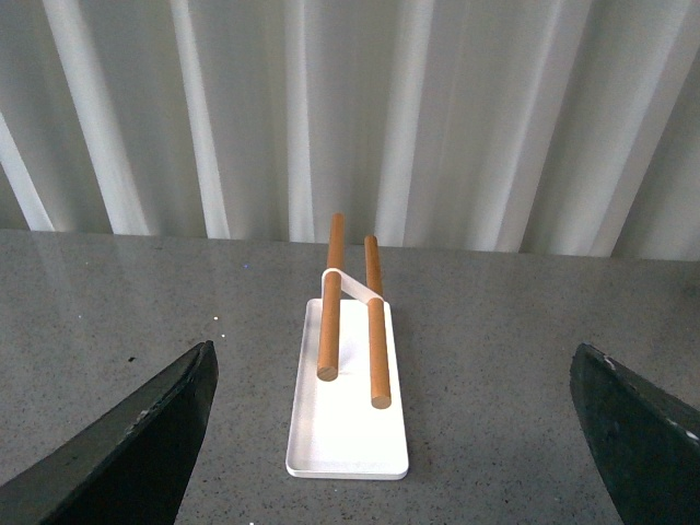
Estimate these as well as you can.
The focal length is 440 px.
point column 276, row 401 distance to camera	440 mm
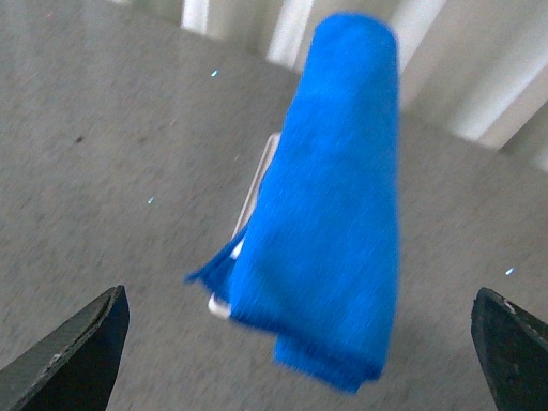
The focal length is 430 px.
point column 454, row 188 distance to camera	595 mm
